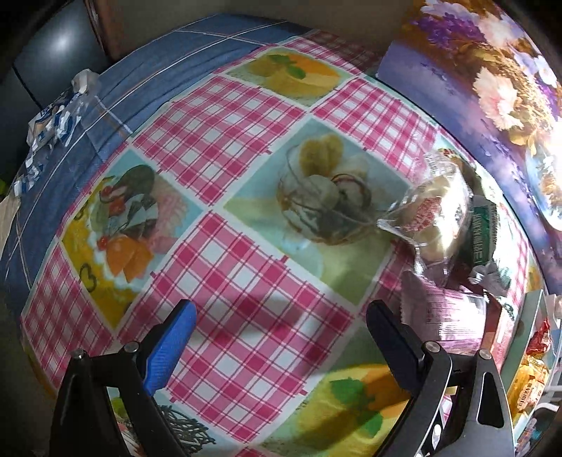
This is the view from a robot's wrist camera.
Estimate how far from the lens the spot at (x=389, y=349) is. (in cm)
About 8 centimetres
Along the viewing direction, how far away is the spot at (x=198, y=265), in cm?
About 14 centimetres
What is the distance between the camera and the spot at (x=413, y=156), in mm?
About 174 millimetres
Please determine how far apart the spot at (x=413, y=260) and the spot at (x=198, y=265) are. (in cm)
About 16 centimetres
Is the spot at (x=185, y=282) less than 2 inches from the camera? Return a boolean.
False
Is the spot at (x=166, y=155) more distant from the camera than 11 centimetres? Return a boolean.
True
